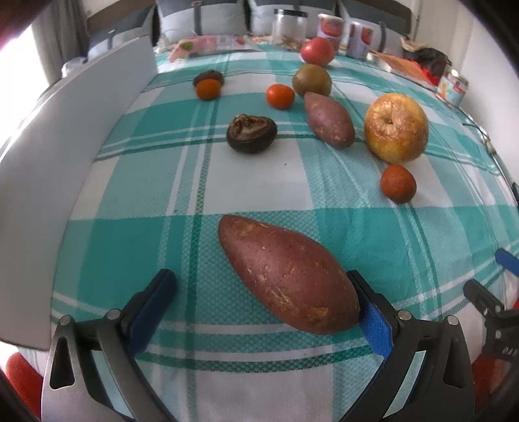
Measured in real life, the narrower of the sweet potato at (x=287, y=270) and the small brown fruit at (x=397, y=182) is the small brown fruit.
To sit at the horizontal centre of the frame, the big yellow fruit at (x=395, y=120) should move left.
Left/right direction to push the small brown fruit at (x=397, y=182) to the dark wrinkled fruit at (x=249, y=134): left.
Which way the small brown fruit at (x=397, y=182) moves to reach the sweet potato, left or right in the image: left.
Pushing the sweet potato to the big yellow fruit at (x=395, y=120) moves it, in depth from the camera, farther
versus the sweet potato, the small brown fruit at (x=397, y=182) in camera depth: farther
